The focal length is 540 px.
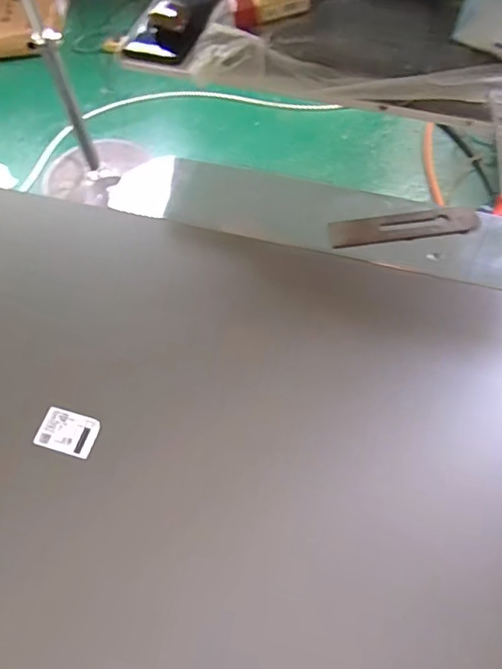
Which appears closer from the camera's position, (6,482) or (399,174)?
(6,482)

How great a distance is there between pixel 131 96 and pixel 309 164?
2.810 ft

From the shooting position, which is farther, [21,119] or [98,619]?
[21,119]

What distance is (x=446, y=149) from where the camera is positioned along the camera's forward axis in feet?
6.438

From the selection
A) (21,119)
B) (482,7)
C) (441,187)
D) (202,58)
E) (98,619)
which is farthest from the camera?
(21,119)

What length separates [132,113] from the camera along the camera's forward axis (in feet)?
7.089

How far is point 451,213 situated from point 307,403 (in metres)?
0.342

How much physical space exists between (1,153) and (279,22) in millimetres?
1862

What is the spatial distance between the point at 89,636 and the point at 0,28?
2.452 m

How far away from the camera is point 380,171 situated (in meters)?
1.970

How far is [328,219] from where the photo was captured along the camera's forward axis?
0.676 metres

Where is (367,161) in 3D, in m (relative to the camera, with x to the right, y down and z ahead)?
(0.427, -0.634, 1.968)

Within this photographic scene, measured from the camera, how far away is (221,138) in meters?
2.018

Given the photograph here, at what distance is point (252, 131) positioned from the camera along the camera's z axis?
2.019m

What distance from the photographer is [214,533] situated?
86.2cm

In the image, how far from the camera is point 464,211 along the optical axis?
26.08 inches

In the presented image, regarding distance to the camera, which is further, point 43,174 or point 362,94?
point 43,174

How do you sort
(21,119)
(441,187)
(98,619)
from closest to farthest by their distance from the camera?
(98,619)
(441,187)
(21,119)

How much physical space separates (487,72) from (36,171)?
73.79 inches

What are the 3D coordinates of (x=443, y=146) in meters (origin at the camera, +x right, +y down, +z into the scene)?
(0.707, -0.690, 1.962)

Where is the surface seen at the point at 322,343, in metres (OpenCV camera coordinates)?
(0.104, 0.013, 0.782)

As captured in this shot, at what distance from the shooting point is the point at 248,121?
2043 mm

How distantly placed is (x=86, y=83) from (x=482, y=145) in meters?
1.575
